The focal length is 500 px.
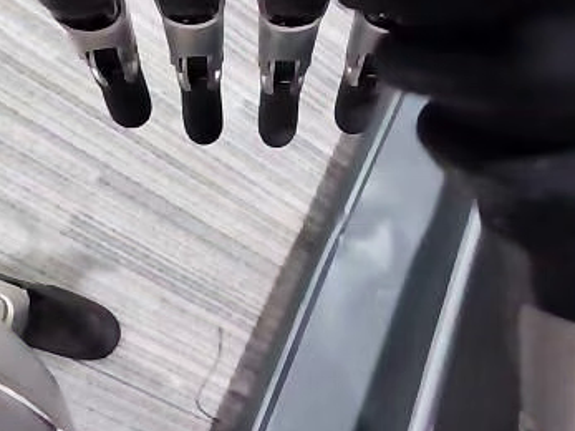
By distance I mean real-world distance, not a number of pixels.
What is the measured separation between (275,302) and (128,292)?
7.51 inches

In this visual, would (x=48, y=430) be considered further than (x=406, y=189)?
No

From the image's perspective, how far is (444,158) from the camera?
74 mm

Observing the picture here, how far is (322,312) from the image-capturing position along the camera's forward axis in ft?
1.773

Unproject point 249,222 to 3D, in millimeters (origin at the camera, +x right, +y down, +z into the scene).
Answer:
(-50, 10, 666)

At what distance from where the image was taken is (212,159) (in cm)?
65.8

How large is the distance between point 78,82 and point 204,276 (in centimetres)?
27.3

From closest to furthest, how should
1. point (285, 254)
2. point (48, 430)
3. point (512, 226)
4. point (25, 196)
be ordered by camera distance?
point (512, 226), point (48, 430), point (25, 196), point (285, 254)

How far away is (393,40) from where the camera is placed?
69mm

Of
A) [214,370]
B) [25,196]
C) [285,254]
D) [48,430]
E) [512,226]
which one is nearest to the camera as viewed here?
[512,226]

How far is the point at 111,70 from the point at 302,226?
1.831ft

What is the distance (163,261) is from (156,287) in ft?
0.109

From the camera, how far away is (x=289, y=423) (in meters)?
0.498

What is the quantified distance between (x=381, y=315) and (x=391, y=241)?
0.289 feet

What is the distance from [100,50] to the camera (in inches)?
5.45

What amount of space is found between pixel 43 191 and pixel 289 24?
1.652 ft

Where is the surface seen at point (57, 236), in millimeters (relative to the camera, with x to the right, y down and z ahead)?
(-259, 23, 559)

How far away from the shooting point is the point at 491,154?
6.6 cm

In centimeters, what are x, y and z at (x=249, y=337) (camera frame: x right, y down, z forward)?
(-4.8, 15.6, 63.8)

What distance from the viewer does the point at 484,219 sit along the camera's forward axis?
74 millimetres

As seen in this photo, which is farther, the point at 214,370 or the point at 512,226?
the point at 214,370

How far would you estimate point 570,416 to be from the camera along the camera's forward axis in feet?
0.252

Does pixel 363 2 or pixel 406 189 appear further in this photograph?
pixel 406 189
